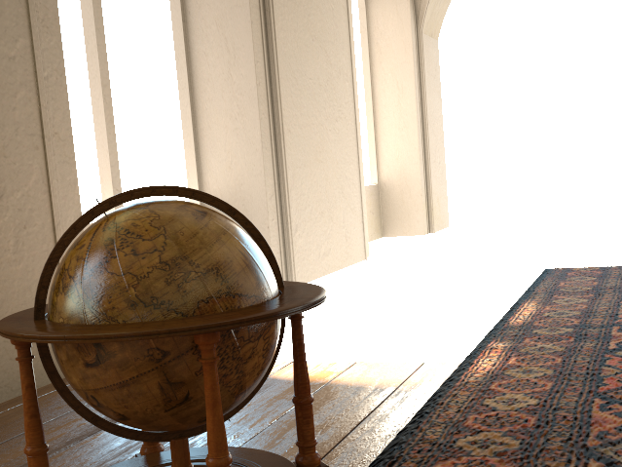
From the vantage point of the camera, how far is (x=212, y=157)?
11.1 meters

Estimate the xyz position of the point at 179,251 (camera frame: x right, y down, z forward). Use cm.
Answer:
(-46, 6, 303)

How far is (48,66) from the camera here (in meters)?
6.99

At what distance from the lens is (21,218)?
21.1 feet

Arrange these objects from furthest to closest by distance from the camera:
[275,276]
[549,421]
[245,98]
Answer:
[245,98]
[549,421]
[275,276]

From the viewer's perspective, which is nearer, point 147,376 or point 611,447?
point 147,376

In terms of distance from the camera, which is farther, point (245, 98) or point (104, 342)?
point (245, 98)

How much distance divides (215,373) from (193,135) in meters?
8.44

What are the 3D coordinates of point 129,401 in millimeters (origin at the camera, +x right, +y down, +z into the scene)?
(-647, 598, 3031)

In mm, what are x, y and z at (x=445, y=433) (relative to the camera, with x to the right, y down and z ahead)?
(707, 1050, 4517)

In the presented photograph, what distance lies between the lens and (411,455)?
13.8 ft

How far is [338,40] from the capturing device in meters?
13.4

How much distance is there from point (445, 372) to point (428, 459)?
1889mm

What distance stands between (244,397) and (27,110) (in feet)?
13.5

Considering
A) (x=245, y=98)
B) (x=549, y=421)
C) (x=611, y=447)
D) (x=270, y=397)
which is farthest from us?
(x=245, y=98)

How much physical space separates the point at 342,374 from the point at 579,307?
2900 millimetres

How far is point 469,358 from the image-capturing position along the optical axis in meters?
6.26

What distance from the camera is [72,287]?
3051 mm

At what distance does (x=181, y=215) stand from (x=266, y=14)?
27.4 feet

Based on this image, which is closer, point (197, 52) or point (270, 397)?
point (270, 397)

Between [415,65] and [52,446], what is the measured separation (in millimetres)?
14471

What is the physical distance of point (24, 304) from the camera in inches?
252

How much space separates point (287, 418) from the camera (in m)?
5.12
